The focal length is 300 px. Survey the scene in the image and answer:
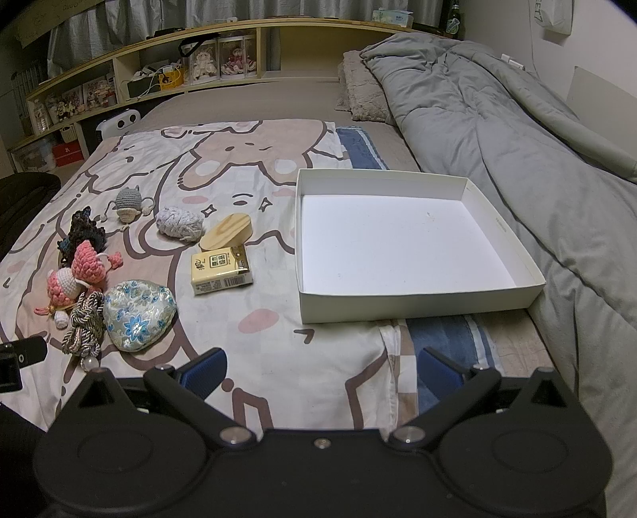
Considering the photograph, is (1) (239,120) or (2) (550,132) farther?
(1) (239,120)

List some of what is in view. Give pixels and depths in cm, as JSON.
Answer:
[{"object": "yellow pack", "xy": [221, 270], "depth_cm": 33.6}, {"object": "floral pouch", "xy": [137, 314], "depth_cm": 27.4}, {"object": "rumpled grey duvet", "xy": [517, 139], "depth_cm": 45.4}, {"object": "empty white box", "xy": [398, 307], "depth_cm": 30.0}]

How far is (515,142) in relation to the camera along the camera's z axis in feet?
1.477

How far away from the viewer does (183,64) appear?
3.339 feet

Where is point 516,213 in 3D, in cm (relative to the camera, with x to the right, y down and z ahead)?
(30.0, -9.7, 38.7)

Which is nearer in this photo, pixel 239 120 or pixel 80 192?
pixel 80 192

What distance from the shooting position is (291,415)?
0.250m

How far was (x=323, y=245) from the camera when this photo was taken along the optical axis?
40.9 centimetres

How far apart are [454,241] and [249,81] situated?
1150 mm

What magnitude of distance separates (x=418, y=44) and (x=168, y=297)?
1024mm

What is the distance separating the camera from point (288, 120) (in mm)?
721

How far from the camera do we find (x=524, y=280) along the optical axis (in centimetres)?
34.8

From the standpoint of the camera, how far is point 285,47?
1.147 m

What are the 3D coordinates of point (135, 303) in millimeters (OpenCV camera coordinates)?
(-215, 31, 285)

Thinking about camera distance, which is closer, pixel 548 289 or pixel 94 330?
pixel 94 330

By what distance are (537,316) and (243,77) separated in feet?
4.511

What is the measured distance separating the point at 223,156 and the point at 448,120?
536 millimetres

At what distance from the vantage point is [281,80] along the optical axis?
108.5 centimetres
